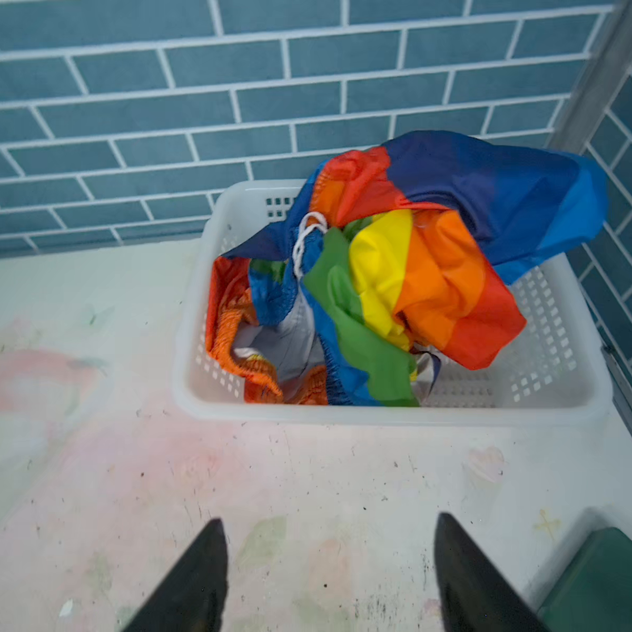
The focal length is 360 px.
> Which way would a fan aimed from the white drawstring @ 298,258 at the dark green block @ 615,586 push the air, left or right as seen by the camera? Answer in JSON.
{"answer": "right"}
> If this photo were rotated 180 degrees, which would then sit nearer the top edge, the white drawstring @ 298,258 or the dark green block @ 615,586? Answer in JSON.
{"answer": "the dark green block"}
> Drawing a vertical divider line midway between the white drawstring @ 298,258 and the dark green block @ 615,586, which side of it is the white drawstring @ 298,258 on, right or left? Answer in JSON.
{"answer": "left"}
